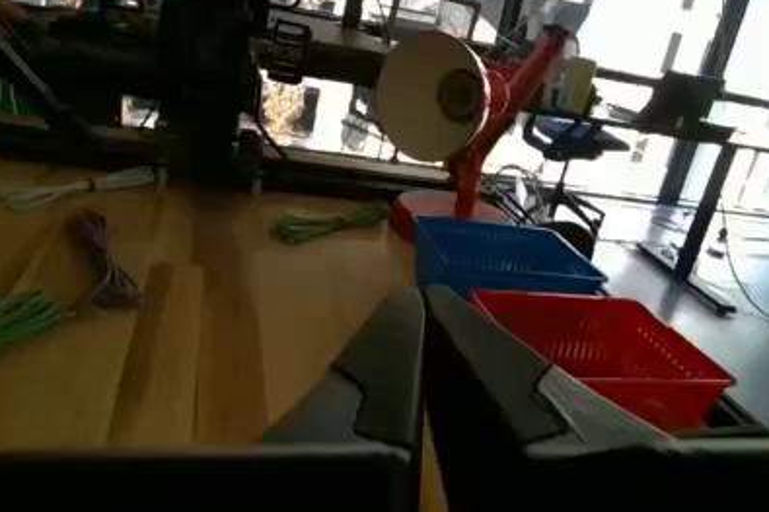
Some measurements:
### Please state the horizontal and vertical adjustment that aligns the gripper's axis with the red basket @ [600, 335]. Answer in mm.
Right: 170 mm; down: 216 mm

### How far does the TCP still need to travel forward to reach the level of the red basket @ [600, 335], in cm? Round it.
33 cm

